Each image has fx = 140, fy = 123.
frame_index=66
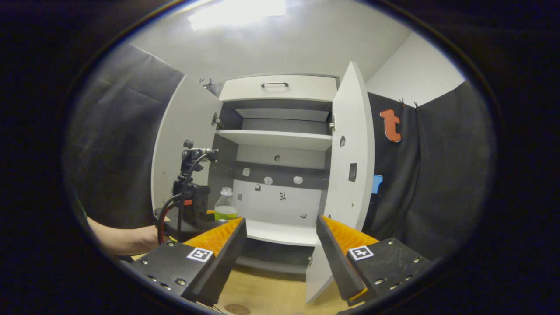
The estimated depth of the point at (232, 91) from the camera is 520 mm.
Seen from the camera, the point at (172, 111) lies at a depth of 275 mm.
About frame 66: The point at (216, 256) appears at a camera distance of 67 mm.
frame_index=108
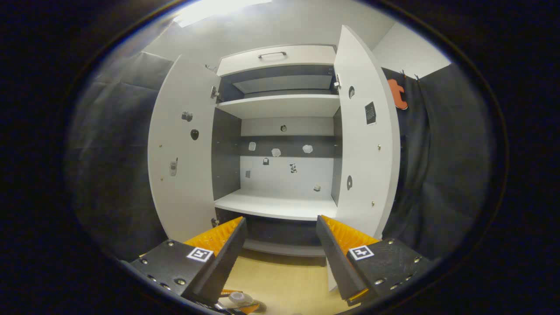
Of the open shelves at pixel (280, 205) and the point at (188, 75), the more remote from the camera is the open shelves at pixel (280, 205).
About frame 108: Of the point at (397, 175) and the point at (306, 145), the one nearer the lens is the point at (397, 175).
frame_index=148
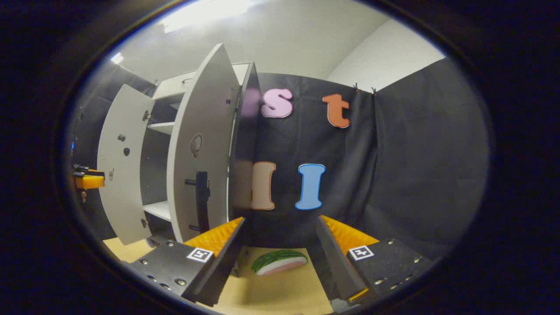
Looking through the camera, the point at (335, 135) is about 792 mm away.
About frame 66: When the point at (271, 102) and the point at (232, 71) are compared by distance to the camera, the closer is the point at (271, 102).
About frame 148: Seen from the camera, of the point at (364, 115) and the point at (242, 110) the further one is the point at (364, 115).
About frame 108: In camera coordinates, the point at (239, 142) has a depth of 717 mm.
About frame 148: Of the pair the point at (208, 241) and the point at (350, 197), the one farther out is the point at (350, 197).
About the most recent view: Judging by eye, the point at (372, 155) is 773 mm from the camera.
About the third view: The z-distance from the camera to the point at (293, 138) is 778 mm.
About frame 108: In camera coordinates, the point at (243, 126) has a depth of 723 mm.
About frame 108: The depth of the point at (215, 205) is 488 mm.
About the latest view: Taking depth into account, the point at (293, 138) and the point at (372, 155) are 541 mm apart.
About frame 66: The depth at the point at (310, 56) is 1333 mm.
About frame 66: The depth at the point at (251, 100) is 522 mm.
